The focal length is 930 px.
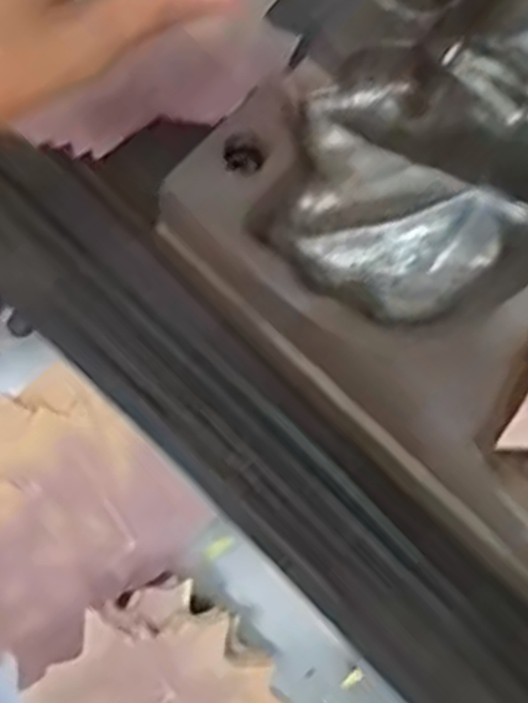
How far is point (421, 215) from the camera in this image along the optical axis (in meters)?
0.27

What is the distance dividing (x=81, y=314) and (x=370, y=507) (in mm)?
138

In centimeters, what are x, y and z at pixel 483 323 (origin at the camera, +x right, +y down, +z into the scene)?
(5.4, -0.7, 23.7)

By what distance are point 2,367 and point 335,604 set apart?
0.17 metres

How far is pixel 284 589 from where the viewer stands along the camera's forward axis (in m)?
0.42

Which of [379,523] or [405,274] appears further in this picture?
[379,523]

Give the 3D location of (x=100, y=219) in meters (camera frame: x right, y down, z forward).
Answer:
(-0.066, -0.053, 0.367)

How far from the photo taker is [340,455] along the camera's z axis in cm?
35.9

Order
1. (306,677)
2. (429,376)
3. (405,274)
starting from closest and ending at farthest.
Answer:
(429,376), (405,274), (306,677)

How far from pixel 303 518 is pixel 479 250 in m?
0.16

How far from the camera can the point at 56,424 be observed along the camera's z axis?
1.298 feet

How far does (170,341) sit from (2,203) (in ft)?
0.29

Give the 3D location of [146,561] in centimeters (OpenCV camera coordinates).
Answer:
(-5.0, 8.8, 39.9)

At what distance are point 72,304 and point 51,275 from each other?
15 mm

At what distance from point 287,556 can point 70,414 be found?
108 mm

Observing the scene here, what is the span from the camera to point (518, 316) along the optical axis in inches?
9.32

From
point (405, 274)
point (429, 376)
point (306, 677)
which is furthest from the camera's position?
point (306, 677)

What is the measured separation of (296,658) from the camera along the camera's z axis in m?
0.42

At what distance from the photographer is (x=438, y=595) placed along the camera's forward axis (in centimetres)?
37.1

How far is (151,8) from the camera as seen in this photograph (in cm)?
25.6

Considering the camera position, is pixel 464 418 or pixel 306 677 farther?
pixel 306 677

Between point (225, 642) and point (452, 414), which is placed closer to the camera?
point (452, 414)

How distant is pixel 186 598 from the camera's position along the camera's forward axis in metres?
0.37
